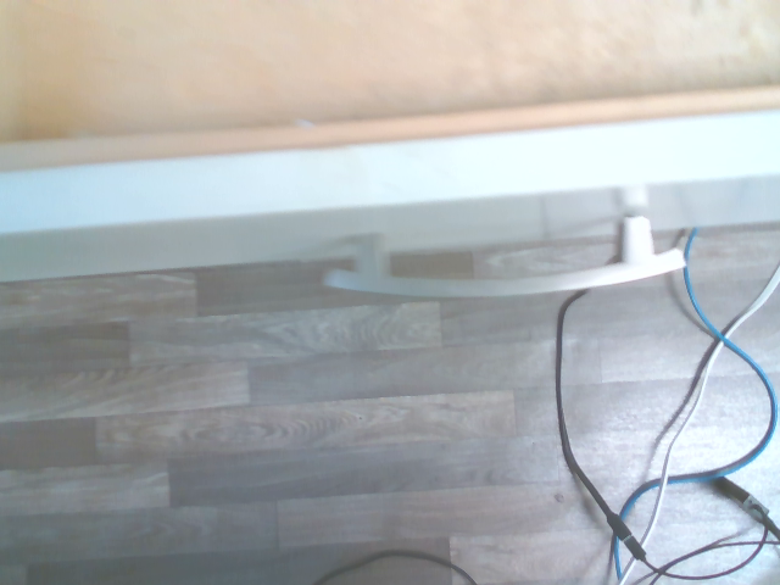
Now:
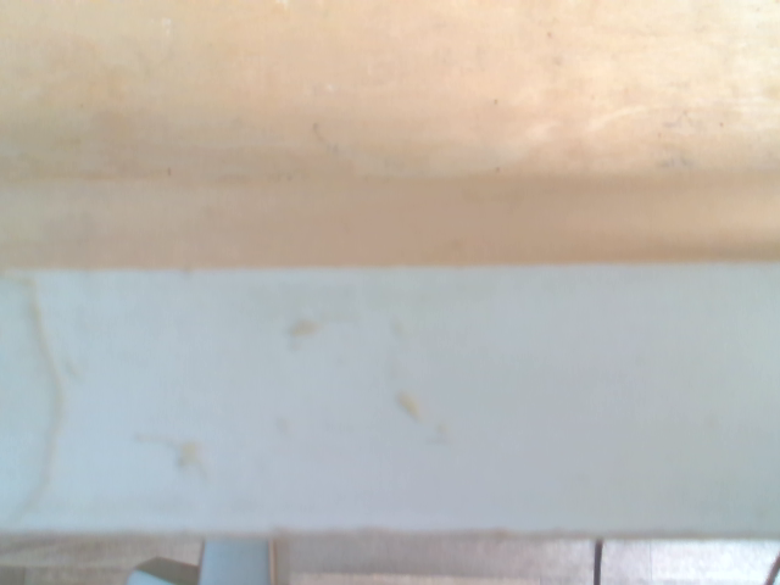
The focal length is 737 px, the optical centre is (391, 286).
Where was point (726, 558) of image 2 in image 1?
[661, 364]
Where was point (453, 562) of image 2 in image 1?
[445, 385]
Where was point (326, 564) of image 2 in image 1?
[343, 396]
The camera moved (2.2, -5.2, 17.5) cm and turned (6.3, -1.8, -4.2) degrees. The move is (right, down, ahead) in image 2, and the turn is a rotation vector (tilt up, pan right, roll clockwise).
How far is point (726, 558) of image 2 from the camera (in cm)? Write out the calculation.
In image 1: (661, 364)
Lens distortion: small
Corrected for the turn = (661, 364) rotated by (-6.3, 1.8, 4.2) degrees = (683, 470)
Shift in y = 470 - 558 = -88 px
Pixels from centre = 470 - 286 = 184 px
Depth = (focal length * move down - pixels from centre * move ahead) / shift = (737 * (-5.2) - 184 * 17.5) / (-88) = (-3832.4 - 3220) / (-88) = -7052.4 / (-88) = 80.1 cm
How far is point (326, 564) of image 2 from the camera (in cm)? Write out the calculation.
In image 1: (343, 396)
Lens distortion: small
Corrected for the turn = (343, 396) rotated by (-6.3, 1.8, 4.2) degrees = (354, 477)
Shift in y = 477 - 564 = -87 px
Pixels from centre = 477 - 286 = 191 px
Depth = (focal length * move down - pixels from centre * move ahead) / shift = (737 * (-5.2) - 191 * 17.5) / (-87) = (-3832.4 - 3342.5) / (-87) = -7174.9 / (-87) = 82.5 cm
